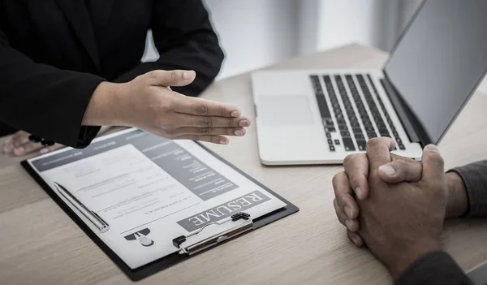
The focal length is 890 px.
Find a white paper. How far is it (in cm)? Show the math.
Position in the image: (151, 190)
Edges: (34, 168), (285, 205)
Apparent size = √((285 - 34)² + (205 - 168)²) = 254 px
True size ≈ 34.7 cm
Distance from the camera = focal length × true size / apparent size = 890 × 34.7 / 254 = 121.6 cm
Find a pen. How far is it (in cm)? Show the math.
Position in the image: (83, 209)
Edges: (54, 183), (107, 230)
Apparent size = √((107 - 54)² + (230 - 183)²) = 71 px
True size ≈ 9.2 cm
Distance from the camera = focal length × true size / apparent size = 890 × 9.2 / 71 = 115.3 cm
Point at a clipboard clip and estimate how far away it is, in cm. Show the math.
Position in the image: (215, 237)
Edges: (178, 248), (252, 220)
Apparent size = √((252 - 178)² + (248 - 220)²) = 79 px
True size ≈ 9.8 cm
Distance from the camera = focal length × true size / apparent size = 890 × 9.8 / 79 = 110.4 cm
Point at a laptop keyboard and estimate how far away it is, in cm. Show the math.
Position in the image: (355, 123)
Edges: (314, 75), (402, 149)
Apparent size = √((402 - 314)² + (149 - 75)²) = 115 px
True size ≈ 17.8 cm
Distance from the camera = focal length × true size / apparent size = 890 × 17.8 / 115 = 137.8 cm
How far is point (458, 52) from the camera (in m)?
1.336
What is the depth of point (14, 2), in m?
1.468
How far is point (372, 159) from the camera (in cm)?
116.0
